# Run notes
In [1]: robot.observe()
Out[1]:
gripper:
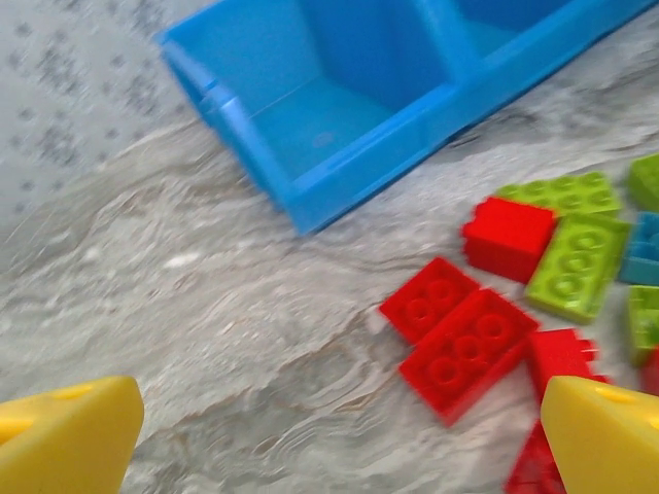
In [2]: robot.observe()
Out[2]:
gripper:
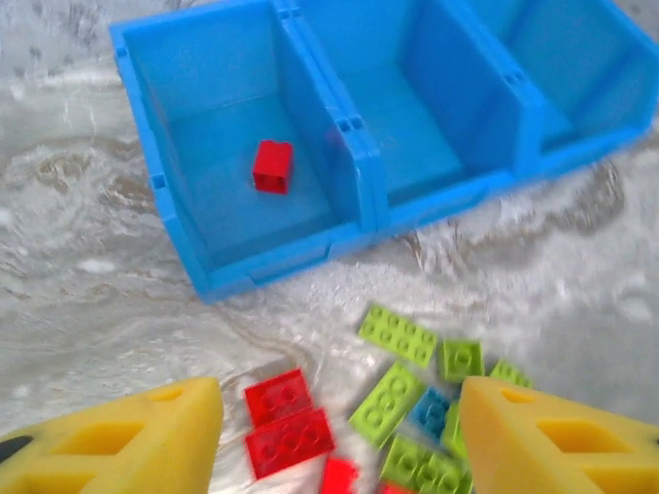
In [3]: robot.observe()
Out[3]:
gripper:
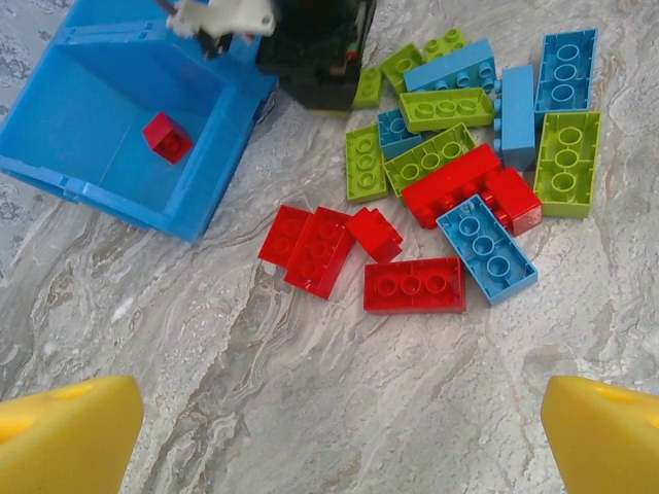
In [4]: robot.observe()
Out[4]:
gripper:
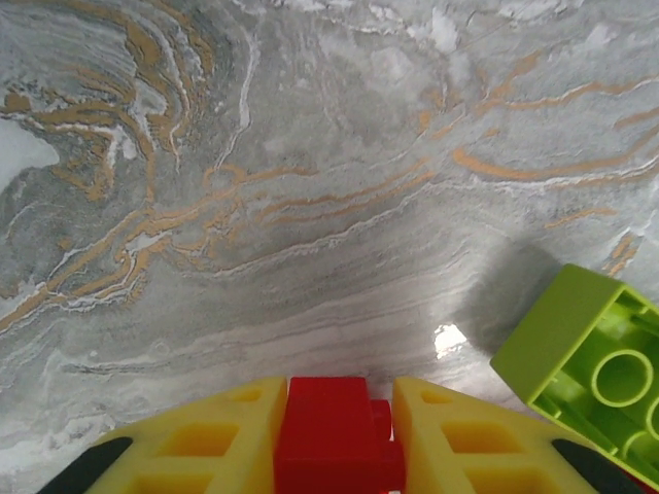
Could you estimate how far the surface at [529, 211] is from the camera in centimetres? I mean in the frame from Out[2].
41.8 centimeters
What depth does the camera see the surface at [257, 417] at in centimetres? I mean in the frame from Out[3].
30.1 centimeters
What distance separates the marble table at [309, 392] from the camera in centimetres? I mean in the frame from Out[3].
29.0 centimeters
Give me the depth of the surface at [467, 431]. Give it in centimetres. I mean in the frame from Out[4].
7.0 centimeters
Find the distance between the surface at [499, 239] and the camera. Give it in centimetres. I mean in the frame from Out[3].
25.0 centimeters
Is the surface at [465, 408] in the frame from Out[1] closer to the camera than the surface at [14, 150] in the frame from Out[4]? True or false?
false
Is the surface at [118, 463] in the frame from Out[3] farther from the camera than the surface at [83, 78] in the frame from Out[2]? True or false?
false
